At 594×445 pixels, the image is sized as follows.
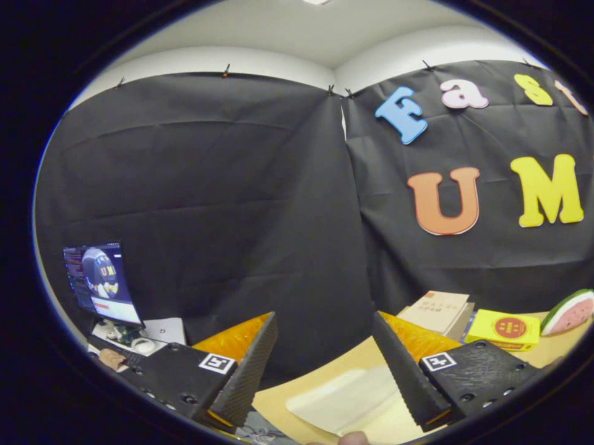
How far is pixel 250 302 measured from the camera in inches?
30.62

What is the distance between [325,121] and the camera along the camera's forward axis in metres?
0.950

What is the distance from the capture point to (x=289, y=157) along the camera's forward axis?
85.8 cm

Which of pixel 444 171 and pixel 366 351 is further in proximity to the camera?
pixel 444 171

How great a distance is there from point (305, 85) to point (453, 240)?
120.1cm

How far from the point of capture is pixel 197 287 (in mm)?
716

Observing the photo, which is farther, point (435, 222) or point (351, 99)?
point (351, 99)

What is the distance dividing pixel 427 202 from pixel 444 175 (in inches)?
6.41

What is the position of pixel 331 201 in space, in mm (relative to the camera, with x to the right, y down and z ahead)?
(162, -115, 922)

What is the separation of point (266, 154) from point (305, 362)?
46.43 inches

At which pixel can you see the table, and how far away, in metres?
(361, 361), 0.428 metres

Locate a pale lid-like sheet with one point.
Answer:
(348, 398)

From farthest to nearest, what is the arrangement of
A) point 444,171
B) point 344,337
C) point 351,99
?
point 351,99 → point 344,337 → point 444,171

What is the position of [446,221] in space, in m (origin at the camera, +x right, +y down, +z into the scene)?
(0.618, -0.007, 0.663)

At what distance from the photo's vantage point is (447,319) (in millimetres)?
355

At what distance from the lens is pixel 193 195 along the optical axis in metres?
0.693

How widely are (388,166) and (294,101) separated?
62.9cm

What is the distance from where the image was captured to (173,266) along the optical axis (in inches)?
26.66

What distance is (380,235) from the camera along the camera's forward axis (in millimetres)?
900
